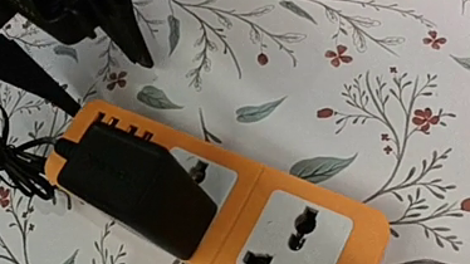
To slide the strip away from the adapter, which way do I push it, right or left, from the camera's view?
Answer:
right
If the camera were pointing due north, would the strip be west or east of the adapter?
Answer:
east
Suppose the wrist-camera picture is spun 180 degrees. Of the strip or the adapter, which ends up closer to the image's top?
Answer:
the strip
